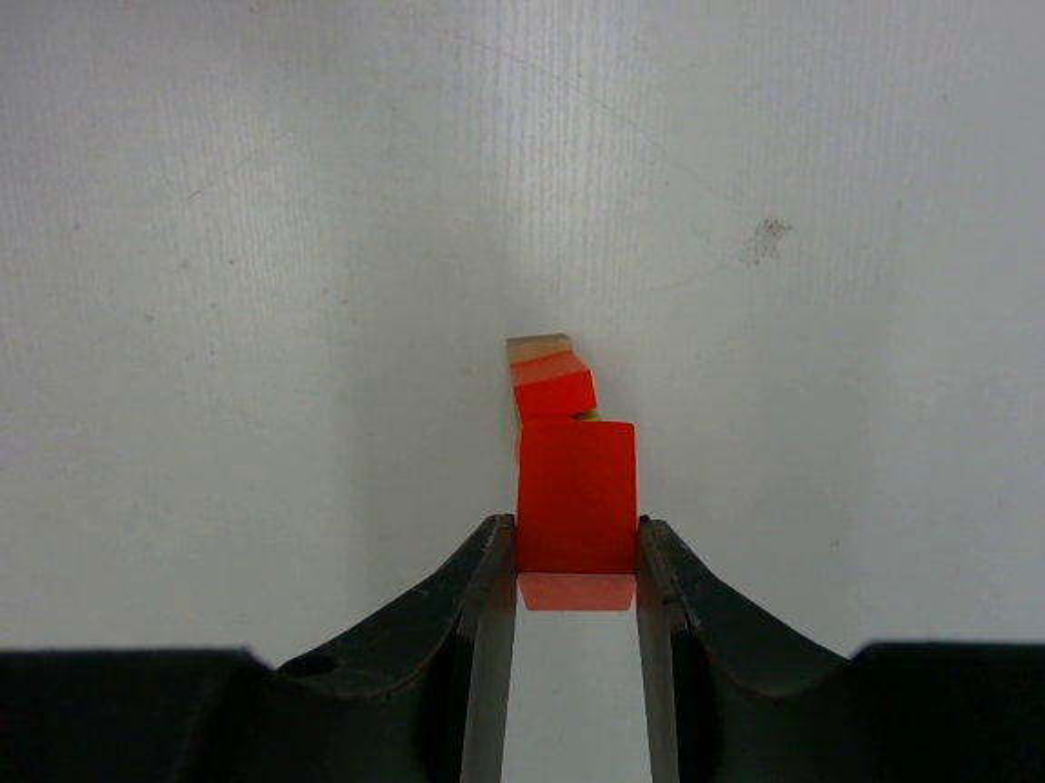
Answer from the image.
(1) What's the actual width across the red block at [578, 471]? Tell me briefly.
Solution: Something like 2.4 cm.
